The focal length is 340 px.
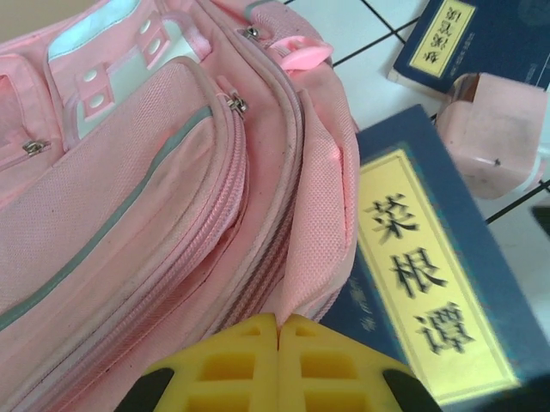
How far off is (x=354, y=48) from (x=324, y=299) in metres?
0.314

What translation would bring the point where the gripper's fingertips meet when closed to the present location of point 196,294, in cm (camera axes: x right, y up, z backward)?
(-3.0, 0.2, -3.3)

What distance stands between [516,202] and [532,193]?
1.6 centimetres

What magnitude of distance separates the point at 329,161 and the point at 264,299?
2.05 inches

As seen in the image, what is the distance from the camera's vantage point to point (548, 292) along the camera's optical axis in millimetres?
251

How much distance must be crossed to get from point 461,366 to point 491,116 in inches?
7.65

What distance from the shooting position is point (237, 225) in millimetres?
128

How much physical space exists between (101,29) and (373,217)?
27.7cm

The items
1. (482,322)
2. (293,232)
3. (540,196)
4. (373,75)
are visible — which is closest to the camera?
(293,232)

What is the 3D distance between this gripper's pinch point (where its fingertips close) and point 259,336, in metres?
0.017

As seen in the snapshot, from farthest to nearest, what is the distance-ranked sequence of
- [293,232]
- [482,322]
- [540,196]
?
[540,196]
[482,322]
[293,232]

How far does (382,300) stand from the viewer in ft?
0.428

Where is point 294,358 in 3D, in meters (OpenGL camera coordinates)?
(0.004, -0.030, -0.068)

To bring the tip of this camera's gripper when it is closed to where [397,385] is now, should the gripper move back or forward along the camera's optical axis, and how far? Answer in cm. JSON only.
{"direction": "back", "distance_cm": 3.5}

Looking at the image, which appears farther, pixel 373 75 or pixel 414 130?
pixel 373 75

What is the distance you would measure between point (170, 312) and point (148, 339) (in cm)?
1.4

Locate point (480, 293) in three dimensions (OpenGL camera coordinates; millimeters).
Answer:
(74, -30, -120)

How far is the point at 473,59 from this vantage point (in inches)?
12.29

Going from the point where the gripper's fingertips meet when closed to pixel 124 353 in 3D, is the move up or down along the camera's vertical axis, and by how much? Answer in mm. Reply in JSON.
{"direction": "down", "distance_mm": 22}

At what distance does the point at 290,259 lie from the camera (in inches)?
3.74

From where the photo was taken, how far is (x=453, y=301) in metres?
0.122

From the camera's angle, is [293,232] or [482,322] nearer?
[293,232]

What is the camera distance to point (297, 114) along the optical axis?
0.121m

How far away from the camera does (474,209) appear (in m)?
0.122

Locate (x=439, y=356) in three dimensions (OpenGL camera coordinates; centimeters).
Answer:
(6.0, -5.4, -12.2)

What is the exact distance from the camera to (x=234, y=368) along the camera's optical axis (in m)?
0.073
